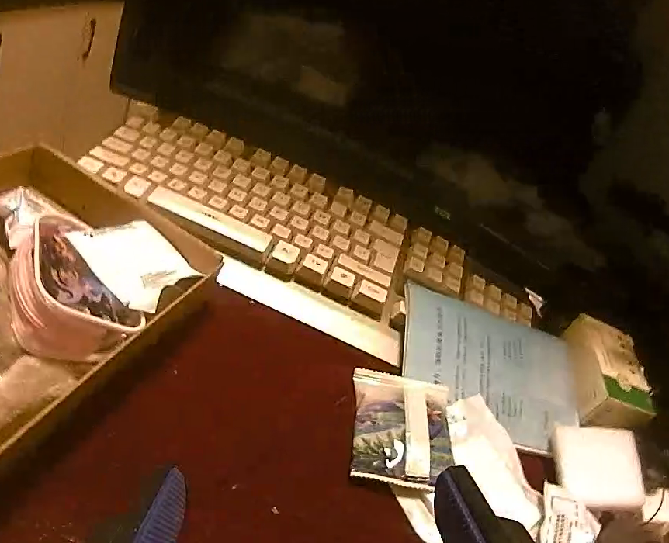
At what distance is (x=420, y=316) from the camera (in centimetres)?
36.8

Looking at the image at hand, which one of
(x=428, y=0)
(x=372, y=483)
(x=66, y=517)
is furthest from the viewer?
(x=428, y=0)

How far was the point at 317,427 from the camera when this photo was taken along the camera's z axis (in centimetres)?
28.2

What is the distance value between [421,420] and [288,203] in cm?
20.8

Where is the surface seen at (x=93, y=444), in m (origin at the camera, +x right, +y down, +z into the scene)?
(-0.120, 0.082, 0.207)

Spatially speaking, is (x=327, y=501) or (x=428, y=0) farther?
(x=428, y=0)

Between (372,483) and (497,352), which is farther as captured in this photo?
(497,352)

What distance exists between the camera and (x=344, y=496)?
0.814 ft

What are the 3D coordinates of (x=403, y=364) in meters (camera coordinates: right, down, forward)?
(0.050, 0.067, 0.345)

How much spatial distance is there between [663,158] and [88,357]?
0.477 meters

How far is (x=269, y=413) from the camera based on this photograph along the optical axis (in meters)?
0.274

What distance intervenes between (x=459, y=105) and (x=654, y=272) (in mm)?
253

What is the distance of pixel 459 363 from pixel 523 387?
0.065 m

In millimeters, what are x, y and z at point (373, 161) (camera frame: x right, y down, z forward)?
(35, -99, 424)

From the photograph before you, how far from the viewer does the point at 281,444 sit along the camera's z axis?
0.853ft

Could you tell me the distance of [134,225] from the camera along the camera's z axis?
0.990 ft

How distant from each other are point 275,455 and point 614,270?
1.223 ft

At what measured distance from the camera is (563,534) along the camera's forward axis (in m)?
0.252

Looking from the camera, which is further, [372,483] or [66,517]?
[372,483]

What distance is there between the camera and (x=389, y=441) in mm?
279

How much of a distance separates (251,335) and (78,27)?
4.168ft

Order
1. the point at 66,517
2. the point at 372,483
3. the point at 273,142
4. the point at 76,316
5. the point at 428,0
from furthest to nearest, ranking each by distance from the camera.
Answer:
the point at 273,142 → the point at 428,0 → the point at 372,483 → the point at 76,316 → the point at 66,517

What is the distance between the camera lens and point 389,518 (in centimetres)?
24.7
